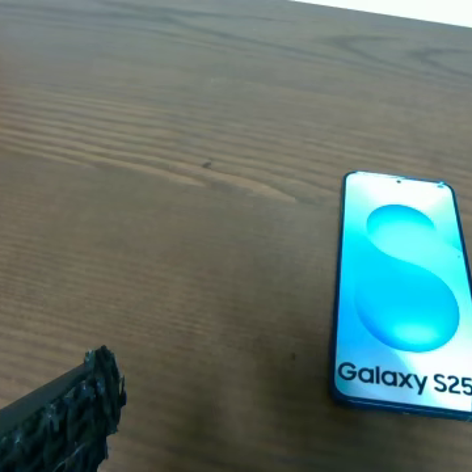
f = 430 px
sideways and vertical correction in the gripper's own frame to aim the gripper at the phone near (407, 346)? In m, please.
right 0.053 metres, down 0.065 metres
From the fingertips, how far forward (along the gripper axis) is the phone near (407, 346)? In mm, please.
approximately 90 millimetres
